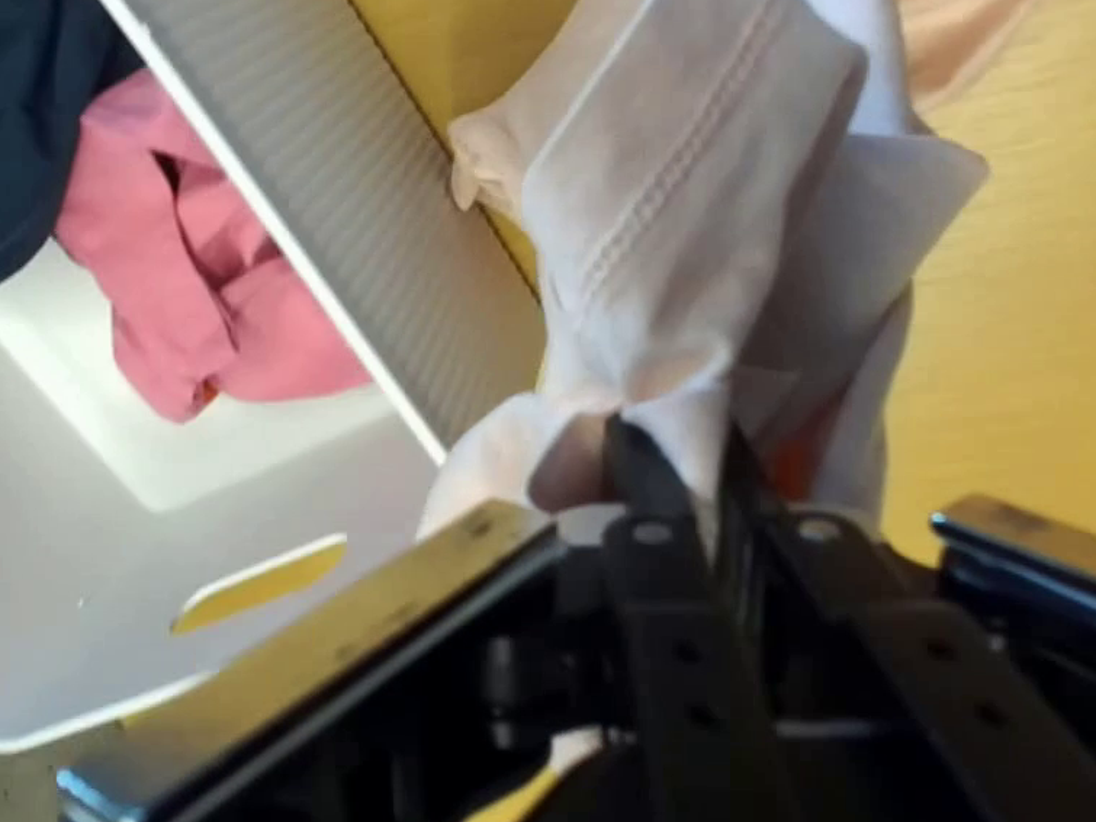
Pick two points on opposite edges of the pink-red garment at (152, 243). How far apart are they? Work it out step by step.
True size ≈ 13.5 cm
Edges: (79, 142), (267, 402)
Apparent size = √((267 − 79)² + (402 − 142)²) = 321 px
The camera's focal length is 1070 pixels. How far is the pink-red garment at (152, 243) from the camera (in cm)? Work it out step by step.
Distance from the camera = focal length × true size ÷ apparent size = 1070 × 13.5 ÷ 321 = 45.0 cm
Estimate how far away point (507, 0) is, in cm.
41.2
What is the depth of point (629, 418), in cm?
15.8
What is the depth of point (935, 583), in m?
0.124
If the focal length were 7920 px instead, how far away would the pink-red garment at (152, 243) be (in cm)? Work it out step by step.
Distance from the camera = focal length × true size ÷ apparent size = 7920 × 13.5 ÷ 321 = 333.1 cm
